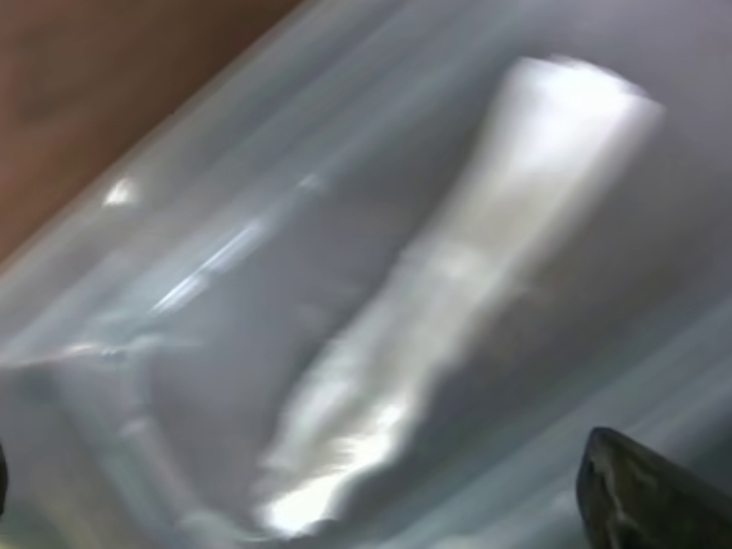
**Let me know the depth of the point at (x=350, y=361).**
0.237 m

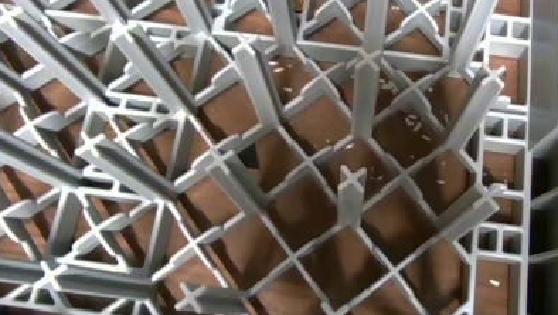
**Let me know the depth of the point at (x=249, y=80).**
0.230 m

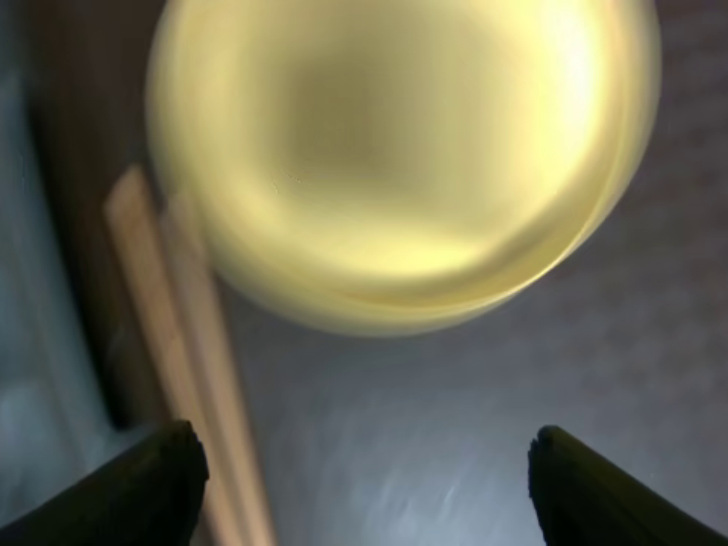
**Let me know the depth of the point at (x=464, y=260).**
0.207 m

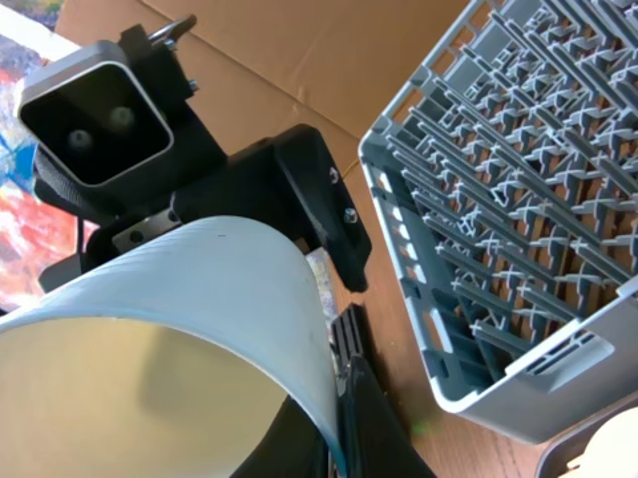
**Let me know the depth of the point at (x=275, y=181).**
0.190 m

